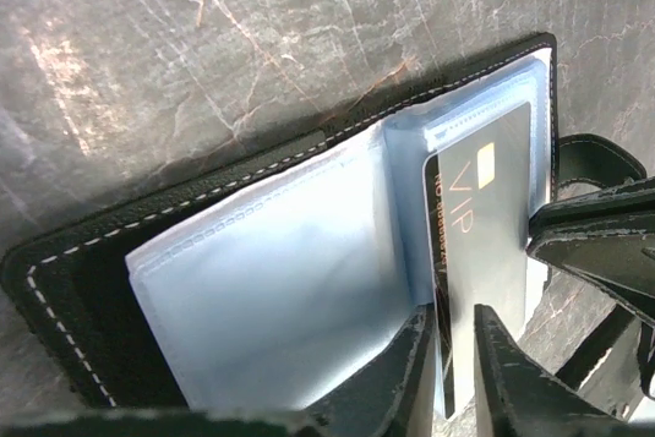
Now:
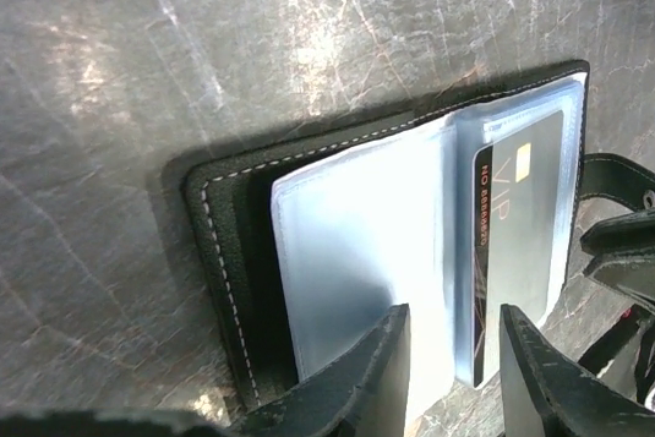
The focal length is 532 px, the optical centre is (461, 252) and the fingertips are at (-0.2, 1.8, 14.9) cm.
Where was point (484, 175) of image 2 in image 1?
[437, 185]
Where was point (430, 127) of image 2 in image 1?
[351, 145]
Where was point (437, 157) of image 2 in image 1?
[369, 176]
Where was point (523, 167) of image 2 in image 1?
[487, 170]
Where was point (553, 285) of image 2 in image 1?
[532, 290]
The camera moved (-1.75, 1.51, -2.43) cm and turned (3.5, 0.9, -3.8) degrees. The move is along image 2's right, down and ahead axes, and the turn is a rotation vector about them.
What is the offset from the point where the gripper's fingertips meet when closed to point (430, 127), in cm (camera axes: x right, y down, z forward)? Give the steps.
Match in image 1: (351, 145)
Lens distortion: small
Without the rotation = (351, 145) rotated by (-3.5, -0.9, 3.8) degrees = (350, 171)
Shift in x = 350 - 430 = -80 px
Pixels from centre = 350 - 461 = -111 px
Depth = (focal length × move right - pixels from centre × move ahead) / shift = (532 × (-1.75) - (-111) × (-2.43)) / (-80) = (-931 - 269.73) / (-80) = -1200.73 / (-80) = 15.0 cm
Right of the camera = (x - centre x) × depth / focal length = (430 - 461) × 15.0 / 532 = -0.9 cm
Down from the camera = (y - centre y) × depth / focal length = (127 - 252) × 15.0 / 532 = -3.5 cm
From the fingertips = (right, down, depth) - fingertips = (-0.9, -3.5, 15.0) - (-0.2, 1.8, 14.9) = (-0.7, -5.3, 0.1) cm
Between the fingers? no
